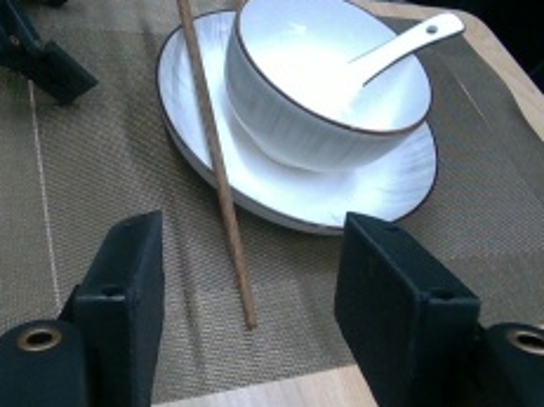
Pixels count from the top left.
I'm curious how wide the white bowl @ (321, 125) is. [centimetres] 11.0 centimeters
how far away is the chopstick @ (224, 198) from the camera in this shot
[centimetres] 24.7 centimeters
